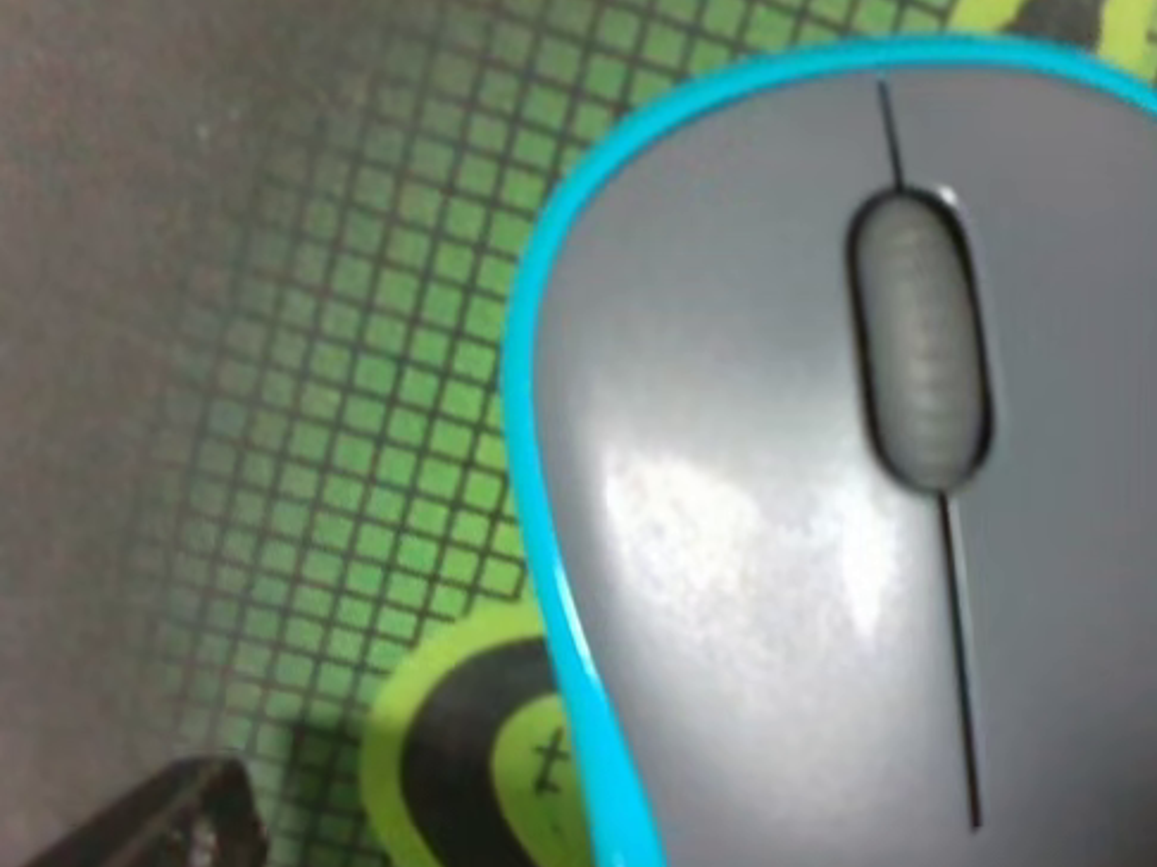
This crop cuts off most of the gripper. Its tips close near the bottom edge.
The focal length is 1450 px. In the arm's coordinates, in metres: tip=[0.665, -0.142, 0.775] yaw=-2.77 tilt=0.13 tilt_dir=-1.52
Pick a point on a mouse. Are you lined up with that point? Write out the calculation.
Mouse: at (917, 603)
Going straight down, the gripper lands at: (797, 845)
Gap right in the picture ≈ 0.006 m
Gap up in the picture ≈ 0.028 m
Picture right, in the arm's axes = (cos(yaw), sin(yaw)) = (cos(-2.77), sin(-2.77)) = (-0.932, -0.363)
Picture up, in the arm's axes = (-sin(yaw), cos(yaw)) = (0.363, -0.932)
Move = gap right × picture right + gap up × picture up = 0.006 × (-0.932, -0.363) + 0.028 × (0.363, -0.932) = (0.005, -0.028) m
Goal = tip + move = (0.665, -0.142) + (0.005, -0.028) = (0.670, -0.170) m
Distance to move = √(0.005² + (-0.028)²) = 0.028 m
Lined up (within 0.02 m)? 0.028 ≥ 0.02, so no
